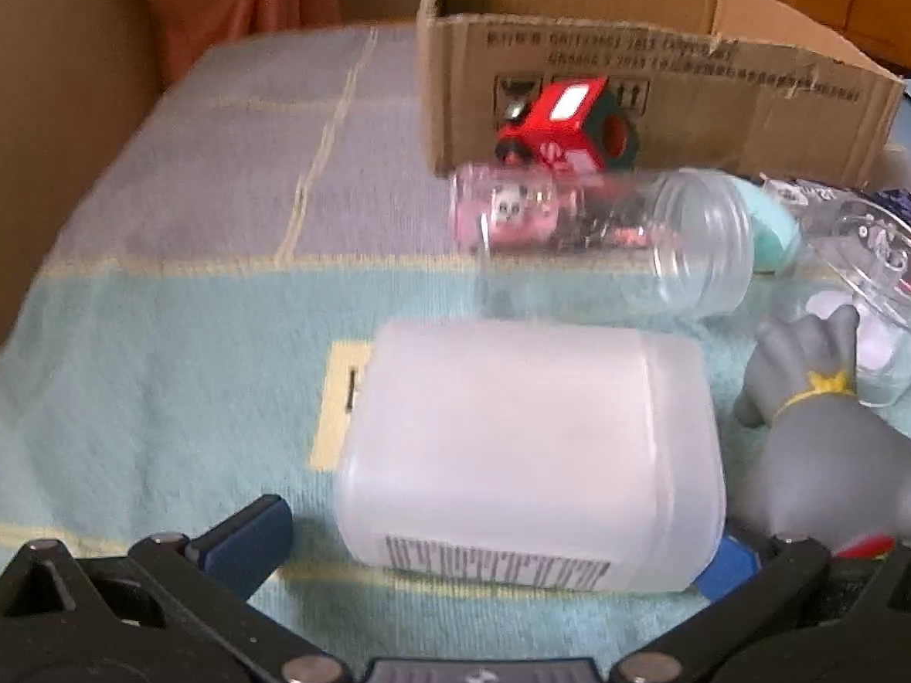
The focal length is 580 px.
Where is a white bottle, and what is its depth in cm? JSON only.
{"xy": [507, 451], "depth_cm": 12.1}
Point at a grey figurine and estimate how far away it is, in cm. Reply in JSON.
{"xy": [837, 475], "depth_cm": 11.8}
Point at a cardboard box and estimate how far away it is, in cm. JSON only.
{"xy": [725, 78], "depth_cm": 22.0}
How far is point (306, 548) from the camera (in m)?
0.143
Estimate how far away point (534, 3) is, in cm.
39.7
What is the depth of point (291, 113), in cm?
30.1
